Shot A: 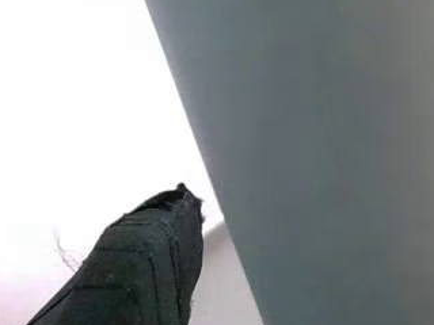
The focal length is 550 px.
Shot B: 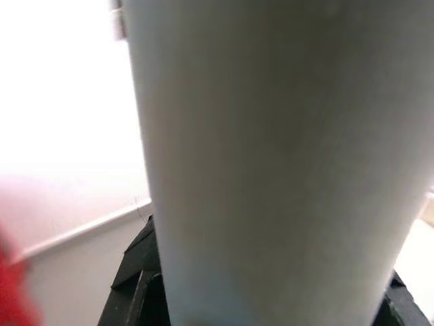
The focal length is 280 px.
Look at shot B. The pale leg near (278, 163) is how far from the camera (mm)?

Approximately 44 millimetres.

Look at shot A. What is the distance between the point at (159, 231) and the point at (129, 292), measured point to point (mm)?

Roughly 15 millimetres.

